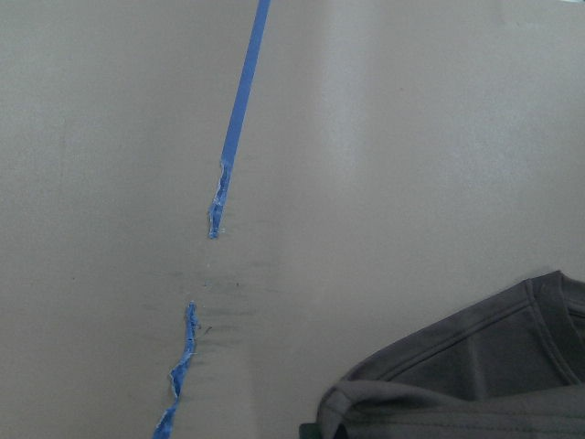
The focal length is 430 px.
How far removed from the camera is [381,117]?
0.322m

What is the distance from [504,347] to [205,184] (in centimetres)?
22.0

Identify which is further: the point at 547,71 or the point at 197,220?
the point at 547,71

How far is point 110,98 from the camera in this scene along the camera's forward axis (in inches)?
13.03

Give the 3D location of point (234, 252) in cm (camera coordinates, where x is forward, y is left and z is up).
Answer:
(28.2, 3.9, -2.0)

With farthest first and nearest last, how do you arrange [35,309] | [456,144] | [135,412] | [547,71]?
[547,71] > [456,144] > [35,309] > [135,412]

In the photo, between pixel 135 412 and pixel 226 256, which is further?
pixel 226 256

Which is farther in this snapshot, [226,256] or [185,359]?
[226,256]

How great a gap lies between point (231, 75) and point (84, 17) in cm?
14.6

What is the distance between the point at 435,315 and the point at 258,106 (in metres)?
0.197

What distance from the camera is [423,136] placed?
1.034 ft

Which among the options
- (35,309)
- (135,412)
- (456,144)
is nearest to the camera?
(135,412)

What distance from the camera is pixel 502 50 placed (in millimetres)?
346

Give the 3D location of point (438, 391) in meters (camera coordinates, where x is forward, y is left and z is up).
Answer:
(0.245, -0.084, -0.098)

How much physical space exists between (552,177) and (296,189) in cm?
18.2

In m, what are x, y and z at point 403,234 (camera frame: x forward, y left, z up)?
(0.286, -0.074, -0.008)

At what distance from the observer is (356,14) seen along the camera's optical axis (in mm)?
362

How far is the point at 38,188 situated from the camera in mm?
301

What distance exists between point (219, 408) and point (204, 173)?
15.6 centimetres

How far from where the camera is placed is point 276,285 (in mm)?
273

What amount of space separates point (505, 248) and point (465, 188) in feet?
0.158

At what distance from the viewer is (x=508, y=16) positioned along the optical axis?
14.17 inches

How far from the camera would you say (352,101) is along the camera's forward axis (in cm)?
32.8
